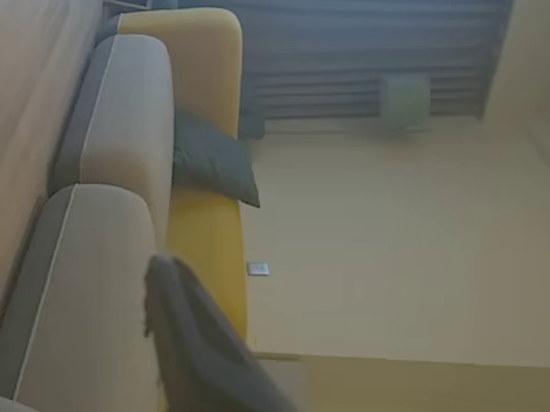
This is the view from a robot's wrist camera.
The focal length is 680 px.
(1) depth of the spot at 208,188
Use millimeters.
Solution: 3215 mm
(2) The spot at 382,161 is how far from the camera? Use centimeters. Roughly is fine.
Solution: 447 cm
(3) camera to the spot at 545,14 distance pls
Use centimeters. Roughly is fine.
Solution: 466 cm
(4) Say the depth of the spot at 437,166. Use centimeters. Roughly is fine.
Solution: 450 cm
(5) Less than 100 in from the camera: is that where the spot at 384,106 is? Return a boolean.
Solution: false
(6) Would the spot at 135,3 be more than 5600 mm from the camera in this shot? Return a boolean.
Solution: false
